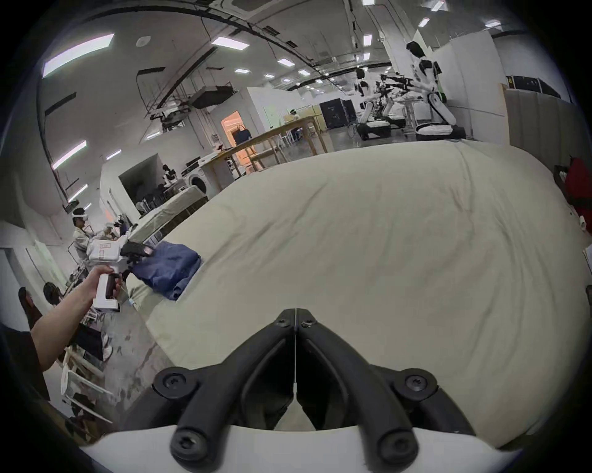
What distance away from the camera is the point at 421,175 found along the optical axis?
409 mm

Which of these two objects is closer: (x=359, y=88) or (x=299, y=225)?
(x=299, y=225)

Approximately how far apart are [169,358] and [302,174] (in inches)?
31.67

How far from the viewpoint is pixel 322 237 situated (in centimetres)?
34.3

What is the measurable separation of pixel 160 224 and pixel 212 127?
23.657ft

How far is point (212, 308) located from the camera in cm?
28.5

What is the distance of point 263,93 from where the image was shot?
5.691m

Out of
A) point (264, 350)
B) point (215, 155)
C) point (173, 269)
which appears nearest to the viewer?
point (264, 350)

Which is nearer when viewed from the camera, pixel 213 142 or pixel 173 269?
pixel 173 269

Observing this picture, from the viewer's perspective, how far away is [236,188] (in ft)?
3.457

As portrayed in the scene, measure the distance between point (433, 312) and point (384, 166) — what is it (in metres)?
0.541

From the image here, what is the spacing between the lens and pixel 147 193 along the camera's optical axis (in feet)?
16.557

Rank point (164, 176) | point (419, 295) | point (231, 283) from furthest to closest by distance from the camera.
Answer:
1. point (164, 176)
2. point (231, 283)
3. point (419, 295)

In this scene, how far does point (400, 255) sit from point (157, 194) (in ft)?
24.944

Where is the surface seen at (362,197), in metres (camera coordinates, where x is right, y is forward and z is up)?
(0.167, 0.417, 0.099)

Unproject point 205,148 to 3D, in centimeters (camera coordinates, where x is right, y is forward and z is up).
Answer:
(-402.4, 651.2, 392.3)

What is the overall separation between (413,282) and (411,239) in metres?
0.089

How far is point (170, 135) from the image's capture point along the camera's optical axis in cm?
521.0

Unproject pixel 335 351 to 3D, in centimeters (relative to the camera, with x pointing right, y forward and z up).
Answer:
(2.0, 7.4, -5.7)

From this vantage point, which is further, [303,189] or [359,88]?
[359,88]

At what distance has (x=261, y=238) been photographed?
42.6 cm

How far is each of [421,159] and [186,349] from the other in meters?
0.854

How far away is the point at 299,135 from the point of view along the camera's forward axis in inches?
249.90
